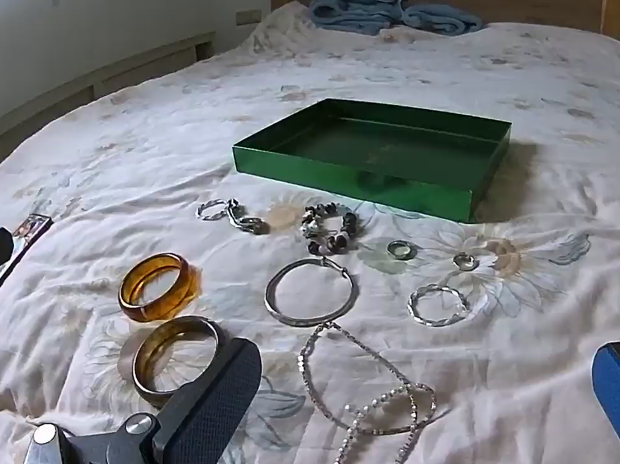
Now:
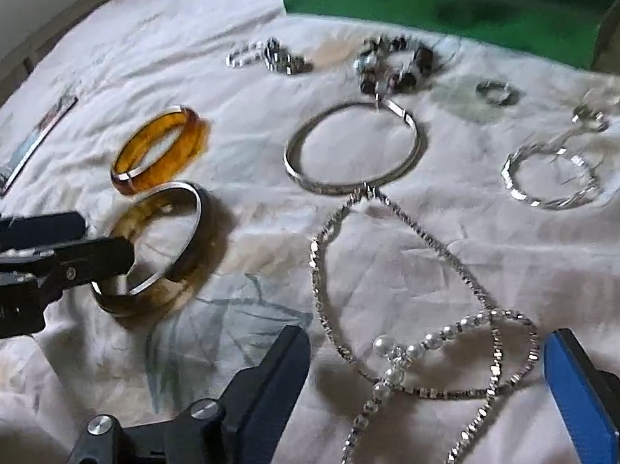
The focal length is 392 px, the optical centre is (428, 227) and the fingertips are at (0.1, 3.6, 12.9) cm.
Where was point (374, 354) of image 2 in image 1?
[345, 414]
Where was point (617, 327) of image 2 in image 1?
[484, 387]
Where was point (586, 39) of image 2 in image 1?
[464, 200]
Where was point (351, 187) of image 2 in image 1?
[315, 321]
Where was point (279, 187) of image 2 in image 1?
[266, 321]
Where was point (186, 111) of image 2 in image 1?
[177, 258]
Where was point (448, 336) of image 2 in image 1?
[385, 400]
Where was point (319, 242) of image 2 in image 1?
[303, 355]
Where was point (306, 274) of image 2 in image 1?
[298, 374]
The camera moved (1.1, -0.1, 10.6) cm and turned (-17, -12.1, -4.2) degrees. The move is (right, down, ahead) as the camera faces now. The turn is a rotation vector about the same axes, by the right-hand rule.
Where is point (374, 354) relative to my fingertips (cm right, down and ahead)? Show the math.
Match in image 1: (345, 414)
Lens distortion: too large to triangulate
Depth ≈ 12.0 cm
Right of the camera ≈ -1.7 cm
Down from the camera ≈ 4.1 cm
Offset = (right, down, depth) − fingertips = (-1.7, 4.1, 12.0) − (0.1, 3.6, 12.9) = (-1.8, 0.5, -0.9) cm
Between the fingers? yes
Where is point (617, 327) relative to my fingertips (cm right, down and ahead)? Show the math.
Match in image 1: (484, 387)
Lens distortion: too large to triangulate
Depth ≈ 11.9 cm
Right of the camera ≈ 6.4 cm
Down from the camera ≈ 3.4 cm
Offset = (right, down, depth) − fingertips = (6.4, 3.4, 11.9) − (0.1, 3.6, 12.9) = (6.3, -0.2, -1.0) cm
Between the fingers? no
